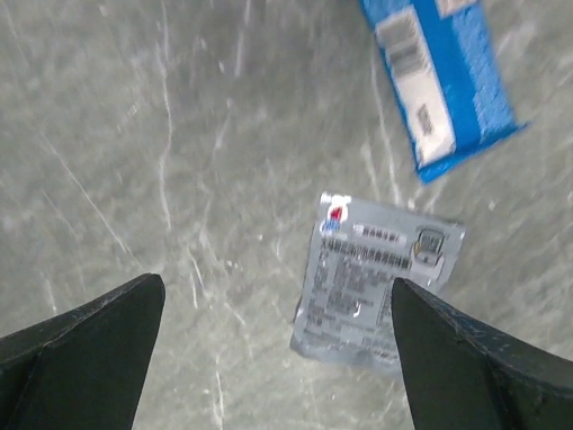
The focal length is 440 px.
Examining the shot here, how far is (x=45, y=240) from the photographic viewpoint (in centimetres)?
29.0

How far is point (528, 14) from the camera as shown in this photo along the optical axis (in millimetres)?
244

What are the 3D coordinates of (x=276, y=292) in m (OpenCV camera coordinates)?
(-0.007, 0.051, 0.287)

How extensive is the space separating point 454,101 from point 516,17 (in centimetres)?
6.2

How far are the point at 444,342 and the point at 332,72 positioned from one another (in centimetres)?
19.2

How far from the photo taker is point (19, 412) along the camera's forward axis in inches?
2.87

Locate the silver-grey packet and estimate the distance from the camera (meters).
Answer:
[374, 280], 0.273 meters

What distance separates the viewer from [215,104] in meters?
0.265

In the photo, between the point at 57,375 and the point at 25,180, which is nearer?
the point at 57,375

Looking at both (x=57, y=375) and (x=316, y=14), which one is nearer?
(x=57, y=375)

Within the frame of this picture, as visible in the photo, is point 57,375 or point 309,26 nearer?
point 57,375

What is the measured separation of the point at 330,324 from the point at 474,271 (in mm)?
98

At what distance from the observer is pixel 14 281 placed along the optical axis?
298 millimetres

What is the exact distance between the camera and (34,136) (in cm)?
27.6

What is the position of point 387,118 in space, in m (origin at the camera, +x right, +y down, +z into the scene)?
(0.060, -0.056, 0.260)

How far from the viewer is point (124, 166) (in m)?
0.276

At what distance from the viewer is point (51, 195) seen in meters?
0.284

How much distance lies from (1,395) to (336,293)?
0.738 ft
